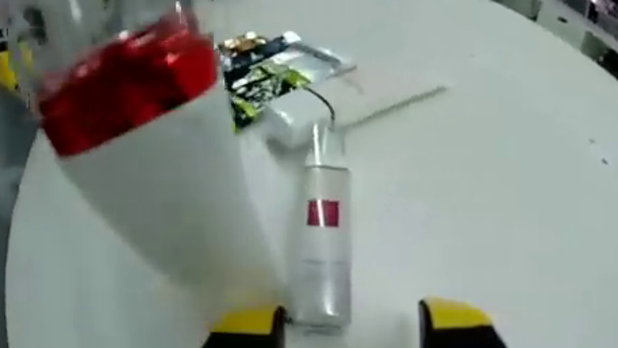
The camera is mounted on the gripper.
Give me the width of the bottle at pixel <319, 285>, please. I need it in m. 0.024 metres
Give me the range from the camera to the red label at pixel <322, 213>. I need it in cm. 13.3 centimetres
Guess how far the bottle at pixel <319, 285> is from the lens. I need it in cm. 11.5 centimetres
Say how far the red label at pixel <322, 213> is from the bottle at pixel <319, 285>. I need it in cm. 3.4 centimetres
